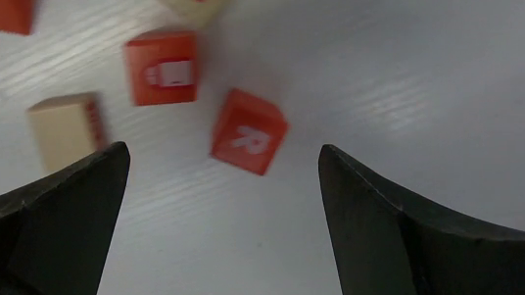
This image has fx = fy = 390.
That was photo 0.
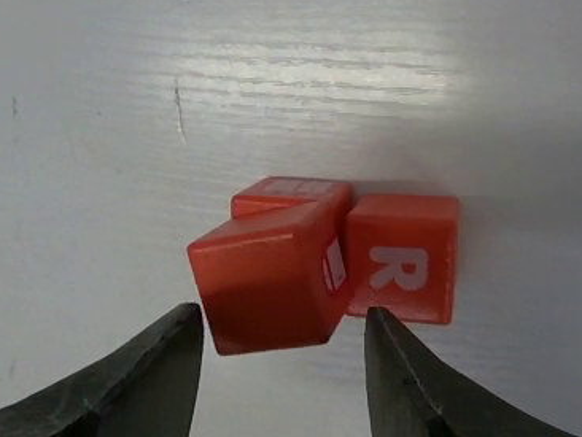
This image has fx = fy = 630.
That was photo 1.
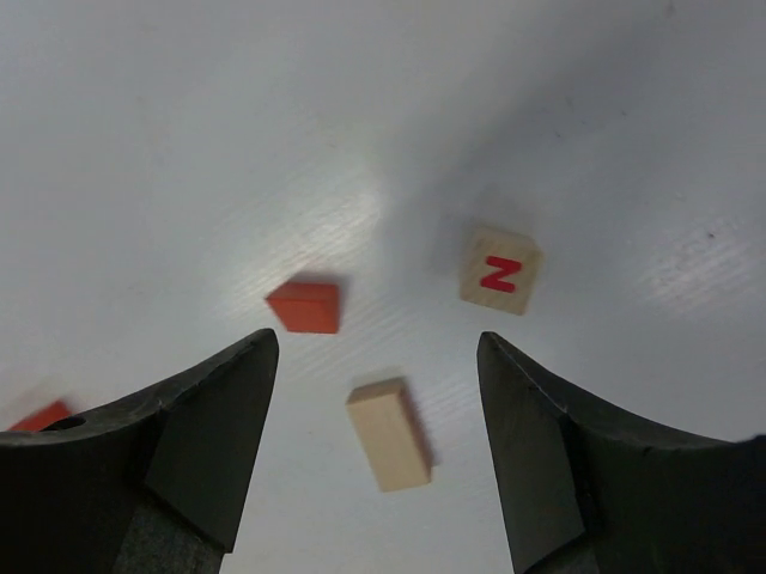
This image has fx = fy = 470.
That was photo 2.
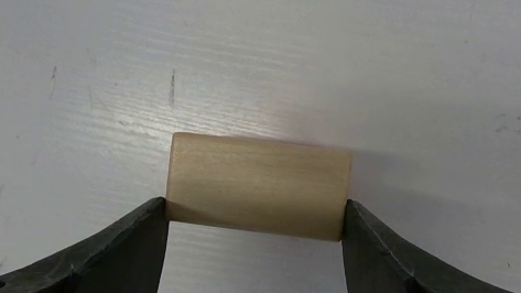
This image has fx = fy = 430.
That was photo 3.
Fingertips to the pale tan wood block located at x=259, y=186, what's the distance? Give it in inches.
0.6 in

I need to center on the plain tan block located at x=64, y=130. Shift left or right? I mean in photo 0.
left

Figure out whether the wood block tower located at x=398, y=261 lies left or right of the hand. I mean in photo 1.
right

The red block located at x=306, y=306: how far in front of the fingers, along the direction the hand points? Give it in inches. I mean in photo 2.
2.2 in

